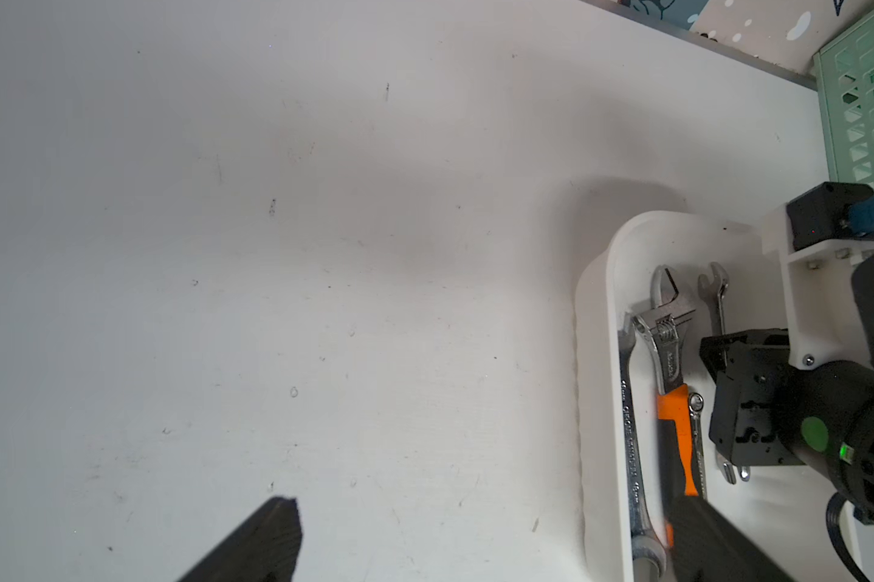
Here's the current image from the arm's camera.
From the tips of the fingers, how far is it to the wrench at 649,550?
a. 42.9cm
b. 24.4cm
b

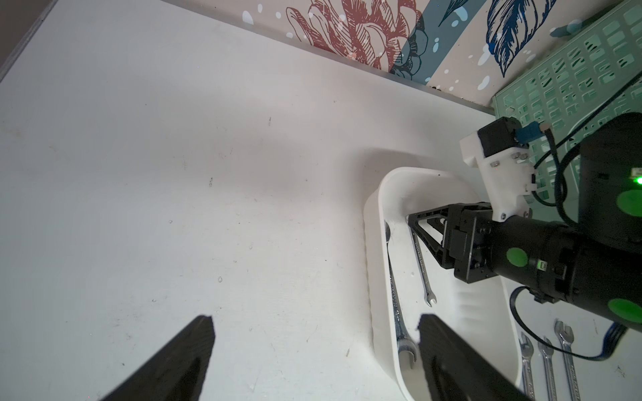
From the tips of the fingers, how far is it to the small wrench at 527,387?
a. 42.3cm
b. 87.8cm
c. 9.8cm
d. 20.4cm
a

